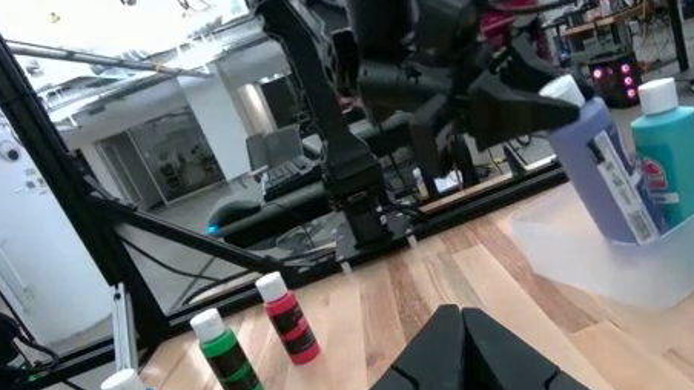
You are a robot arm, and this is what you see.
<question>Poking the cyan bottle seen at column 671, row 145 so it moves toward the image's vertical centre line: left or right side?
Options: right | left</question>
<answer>right</answer>
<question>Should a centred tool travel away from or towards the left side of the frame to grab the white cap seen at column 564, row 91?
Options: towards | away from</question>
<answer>away from</answer>
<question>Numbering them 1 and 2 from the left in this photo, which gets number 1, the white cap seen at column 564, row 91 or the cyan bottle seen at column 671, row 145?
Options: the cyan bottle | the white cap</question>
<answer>the white cap</answer>
